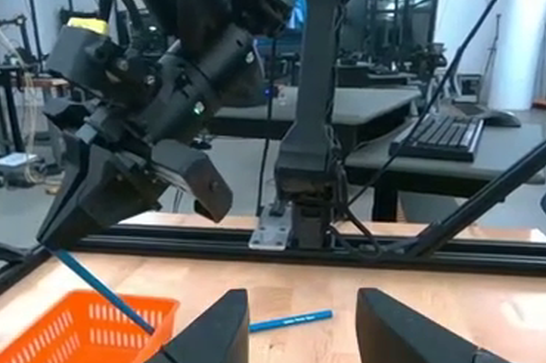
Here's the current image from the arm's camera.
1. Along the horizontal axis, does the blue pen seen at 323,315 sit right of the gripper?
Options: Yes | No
Yes
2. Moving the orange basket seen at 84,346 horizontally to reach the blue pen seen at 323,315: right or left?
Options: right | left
right
